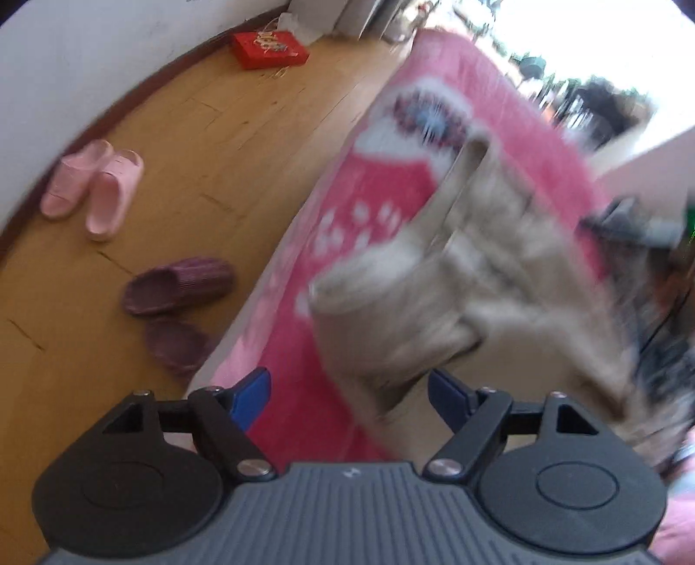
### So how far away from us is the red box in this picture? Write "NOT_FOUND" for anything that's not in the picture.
around 89.6 cm

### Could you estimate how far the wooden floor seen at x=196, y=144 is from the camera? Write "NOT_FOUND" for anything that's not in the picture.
around 73.9 cm

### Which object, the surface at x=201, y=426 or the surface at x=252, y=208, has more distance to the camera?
the surface at x=252, y=208

